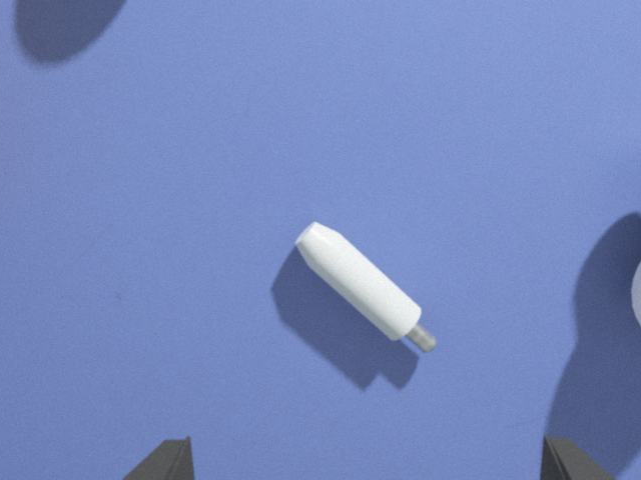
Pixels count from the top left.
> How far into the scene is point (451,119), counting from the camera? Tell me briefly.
17.1 centimetres, roughly.
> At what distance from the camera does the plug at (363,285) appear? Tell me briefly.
Roughly 17.0 centimetres.
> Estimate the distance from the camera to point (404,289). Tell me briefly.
18.3 centimetres, roughly.
